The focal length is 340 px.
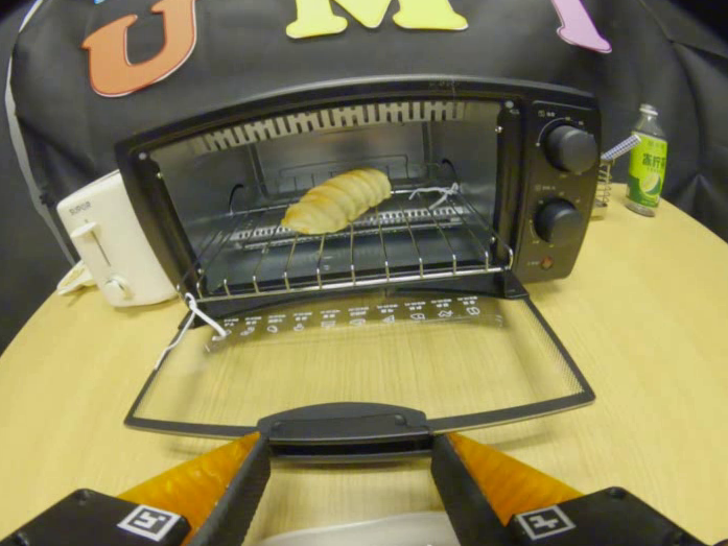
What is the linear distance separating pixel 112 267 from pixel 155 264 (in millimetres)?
55

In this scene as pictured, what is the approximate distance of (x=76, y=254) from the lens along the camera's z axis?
0.648m

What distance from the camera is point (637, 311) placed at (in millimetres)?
224

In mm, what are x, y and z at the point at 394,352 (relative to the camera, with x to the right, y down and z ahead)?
(21, 61, 223)

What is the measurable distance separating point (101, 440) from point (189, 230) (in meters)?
0.200

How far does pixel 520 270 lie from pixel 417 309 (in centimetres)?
8.7

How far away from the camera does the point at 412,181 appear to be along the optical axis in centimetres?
38.9

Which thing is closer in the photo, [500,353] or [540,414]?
[540,414]

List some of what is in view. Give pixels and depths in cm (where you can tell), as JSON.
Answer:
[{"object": "green bottle", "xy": [648, 161]}, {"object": "white toaster", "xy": [115, 239], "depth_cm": 25.8}, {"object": "wooden worktop", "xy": [679, 343]}, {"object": "wire rack", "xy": [355, 250]}, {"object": "golden bread roll", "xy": [336, 202]}]

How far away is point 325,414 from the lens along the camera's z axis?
0.141 meters

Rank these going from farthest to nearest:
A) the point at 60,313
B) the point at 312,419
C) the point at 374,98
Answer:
1. the point at 60,313
2. the point at 374,98
3. the point at 312,419

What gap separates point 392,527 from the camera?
0.375 feet

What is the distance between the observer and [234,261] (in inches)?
11.59

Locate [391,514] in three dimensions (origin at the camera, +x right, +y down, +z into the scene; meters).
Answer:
(0.015, 0.131, 0.124)

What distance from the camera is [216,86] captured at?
49.4 cm

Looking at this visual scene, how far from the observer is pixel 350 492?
138 mm

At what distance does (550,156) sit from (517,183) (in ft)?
0.106
